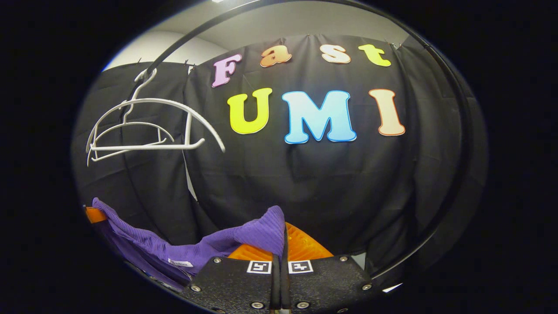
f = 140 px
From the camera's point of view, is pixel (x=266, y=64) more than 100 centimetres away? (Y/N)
N
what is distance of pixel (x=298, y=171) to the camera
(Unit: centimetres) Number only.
66.8
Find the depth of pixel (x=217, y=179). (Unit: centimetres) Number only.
83.0
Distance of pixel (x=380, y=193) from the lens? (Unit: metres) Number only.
0.562
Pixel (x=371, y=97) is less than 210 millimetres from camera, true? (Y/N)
N
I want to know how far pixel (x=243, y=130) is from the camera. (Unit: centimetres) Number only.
75.4
